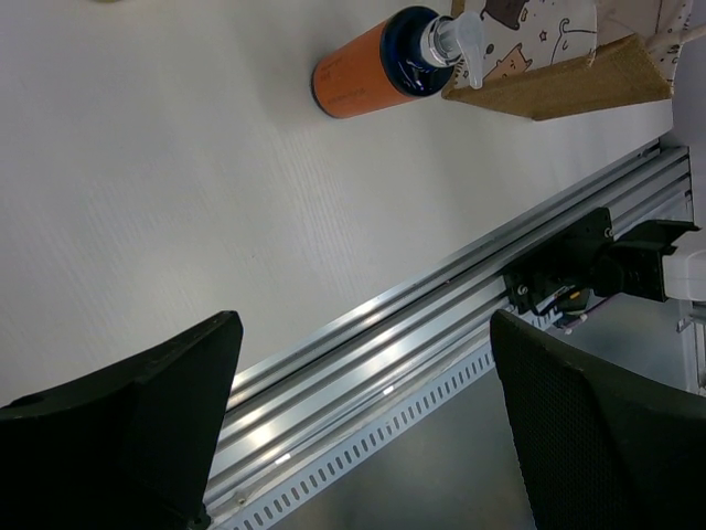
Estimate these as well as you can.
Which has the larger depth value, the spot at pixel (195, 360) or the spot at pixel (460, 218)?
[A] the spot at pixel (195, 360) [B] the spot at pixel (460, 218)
B
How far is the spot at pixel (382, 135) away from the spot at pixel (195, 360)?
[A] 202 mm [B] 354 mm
B
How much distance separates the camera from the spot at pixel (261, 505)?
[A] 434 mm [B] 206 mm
A
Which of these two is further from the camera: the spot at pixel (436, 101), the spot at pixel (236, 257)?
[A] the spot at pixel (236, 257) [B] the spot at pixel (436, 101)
B
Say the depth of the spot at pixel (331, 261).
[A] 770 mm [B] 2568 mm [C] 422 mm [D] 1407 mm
C
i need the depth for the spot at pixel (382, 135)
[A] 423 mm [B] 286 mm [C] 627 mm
A
